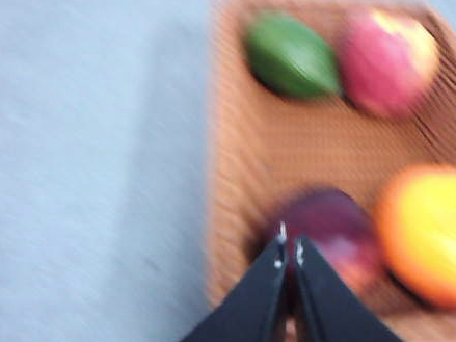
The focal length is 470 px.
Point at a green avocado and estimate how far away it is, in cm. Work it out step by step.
Position in the image: (289, 57)
Opposite edges: (248, 29), (338, 93)
Apparent size = √((338 − 248)² + (93 − 29)²) = 110 px
Real size ≈ 9.0 cm
Depth = focal length × real size ÷ apparent size = 470 × 9.0 ÷ 110 = 38.5 cm
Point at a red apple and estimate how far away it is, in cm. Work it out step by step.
Position in the image: (389, 54)
Opposite edges: (339, 54), (435, 75)
Apparent size = √((435 − 339)² + (75 − 54)²) = 98 px
Real size ≈ 7.5 cm
Depth = focal length × real size ÷ apparent size = 470 × 7.5 ÷ 98 = 36.0 cm
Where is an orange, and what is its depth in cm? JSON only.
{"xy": [453, 239], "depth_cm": 24.1}
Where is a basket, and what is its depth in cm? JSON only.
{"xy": [275, 146], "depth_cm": 35.5}
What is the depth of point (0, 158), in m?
0.332
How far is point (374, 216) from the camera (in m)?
0.318
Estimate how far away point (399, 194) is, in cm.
27.2
